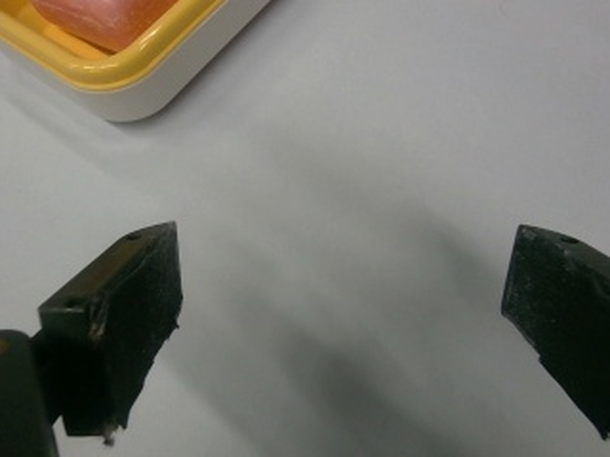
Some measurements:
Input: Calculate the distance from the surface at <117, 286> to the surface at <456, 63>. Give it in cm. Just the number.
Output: 17.8
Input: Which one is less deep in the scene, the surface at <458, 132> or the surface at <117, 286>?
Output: surface at <117, 286>
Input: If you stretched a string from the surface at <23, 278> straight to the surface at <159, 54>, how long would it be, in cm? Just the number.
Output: 9.7
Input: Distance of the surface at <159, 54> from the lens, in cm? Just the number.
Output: 15.1
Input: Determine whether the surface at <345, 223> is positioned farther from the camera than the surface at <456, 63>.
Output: no
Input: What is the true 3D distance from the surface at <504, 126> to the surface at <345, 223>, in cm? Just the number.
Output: 8.2
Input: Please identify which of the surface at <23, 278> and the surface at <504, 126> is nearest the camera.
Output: surface at <23, 278>
